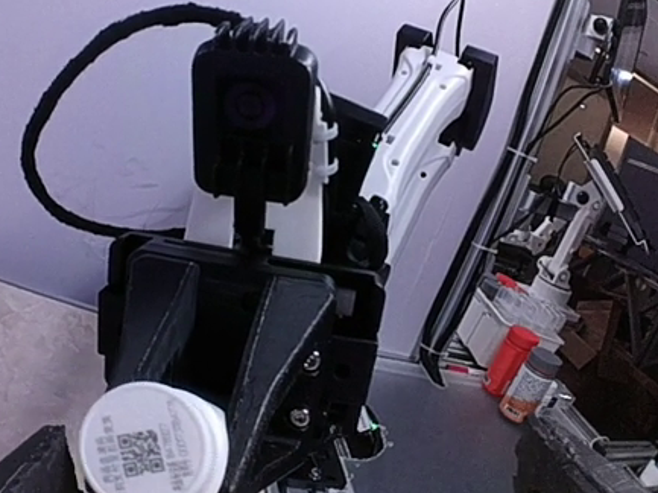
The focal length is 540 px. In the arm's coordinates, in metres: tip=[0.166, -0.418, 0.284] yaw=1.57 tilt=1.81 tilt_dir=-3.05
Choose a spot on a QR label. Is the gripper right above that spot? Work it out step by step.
QR label: at (154, 449)
Going straight down, the gripper lands: below the picture
Offset right in the picture ≈ -0.026 m
Offset up in the picture ≈ -0.007 m (as if seen from straight overhead; perspective puts the point's pixel above the landing spot)
Picture right, in the arm's axes = (cos(yaw), sin(yaw)) = (cos(1.57), sin(1.57)) = (0.001, 1.000)
Picture up, in the arm's axes = (-sin(yaw), cos(yaw)) = (-1.000, 0.001)
Move = offset right * picture right + offset up * picture up = -0.026 * (0.001, 1.000) + (-0.007) * (-1.000, 0.001) = (0.007, -0.026) m
Target = tip + move = (0.166, -0.418) + (0.007, -0.026) = (0.173, -0.444) m
Length of the move = sqrt(0.007^2 + (-0.026)^2) = 0.027 m
Lined up (within 0.02 m)? 0.027 >= 0.02, so no
